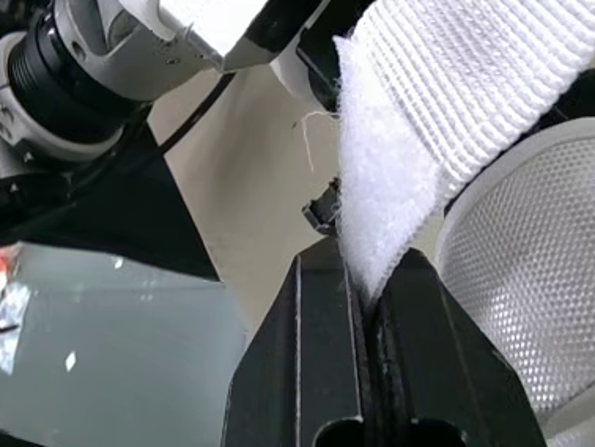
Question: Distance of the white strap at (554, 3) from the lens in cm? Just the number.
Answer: 6.3

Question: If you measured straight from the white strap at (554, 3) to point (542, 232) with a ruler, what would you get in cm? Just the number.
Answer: 5.9

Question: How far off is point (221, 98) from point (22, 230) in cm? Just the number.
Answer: 12.4

